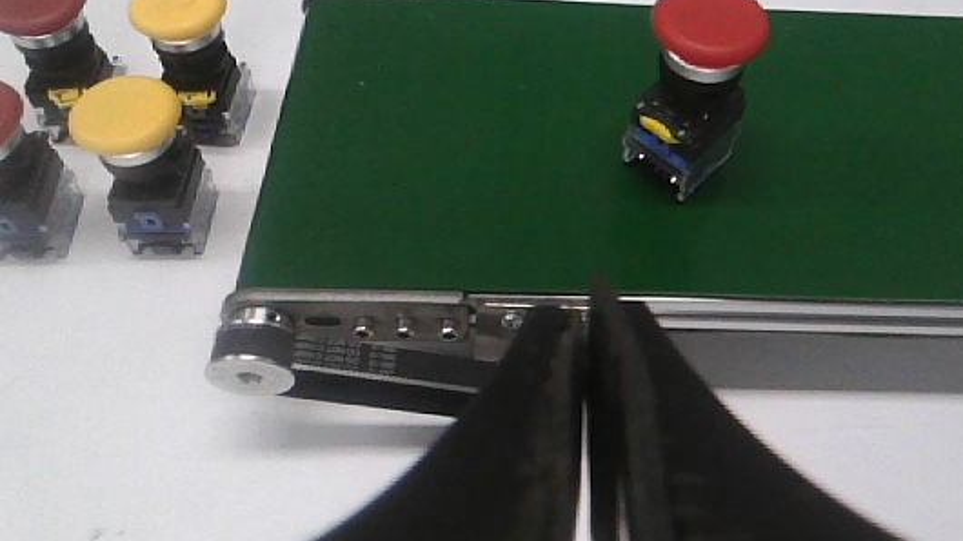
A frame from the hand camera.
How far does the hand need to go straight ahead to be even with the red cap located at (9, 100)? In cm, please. 23.1cm
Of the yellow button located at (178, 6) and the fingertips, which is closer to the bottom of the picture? The fingertips
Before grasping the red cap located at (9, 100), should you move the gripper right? No
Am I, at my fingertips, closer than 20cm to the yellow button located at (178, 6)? No
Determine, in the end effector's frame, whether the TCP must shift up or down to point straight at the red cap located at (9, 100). Down
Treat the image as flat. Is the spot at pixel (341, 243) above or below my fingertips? Above
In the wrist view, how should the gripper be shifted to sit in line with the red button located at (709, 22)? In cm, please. Right: 4.5cm, then up: 1.0cm
